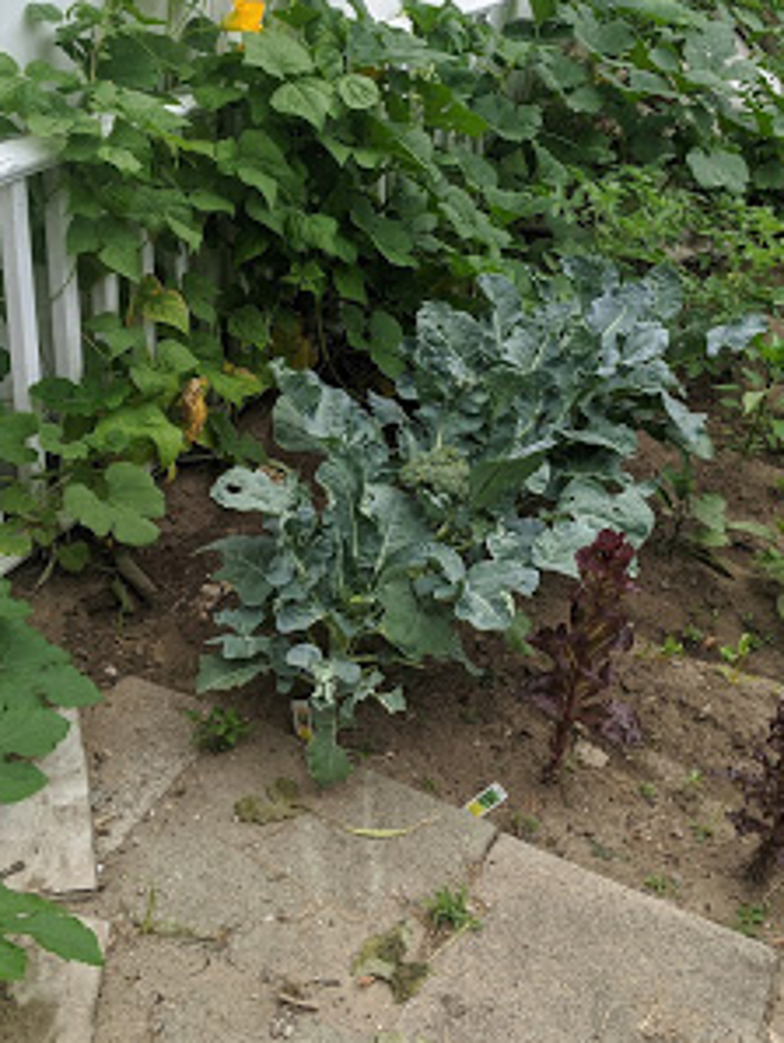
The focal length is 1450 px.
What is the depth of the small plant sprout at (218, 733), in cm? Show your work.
Endpoints: (194, 729), (248, 729)
Physical span ≈ 9.8 cm
Apparent span = 248 − 194 = 54 px
Distance = focal length × physical span / apparent span = 1450 × 9.8 / 54 = 263.1 cm
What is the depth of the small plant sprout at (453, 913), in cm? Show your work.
Endpoints: (424, 911), (475, 911)
Physical span ≈ 8.0 cm
Apparent span = 475 − 424 = 51 px
Distance = focal length × physical span / apparent span = 1450 × 8.0 / 51 = 227.5 cm
